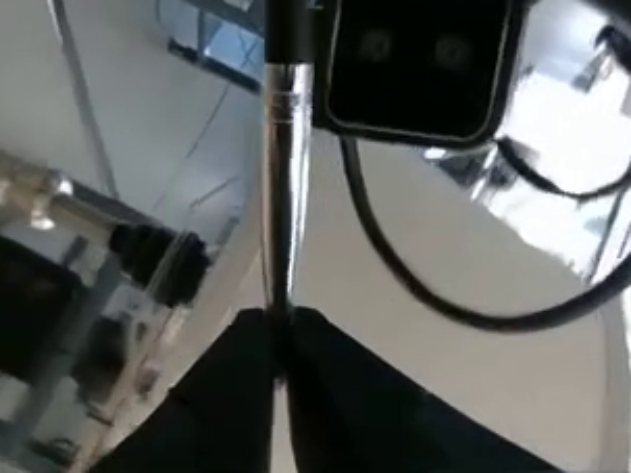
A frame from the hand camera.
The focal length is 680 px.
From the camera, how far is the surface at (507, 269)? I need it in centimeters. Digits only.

35

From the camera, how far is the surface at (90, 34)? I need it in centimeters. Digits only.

284

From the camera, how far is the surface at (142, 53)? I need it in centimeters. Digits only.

353

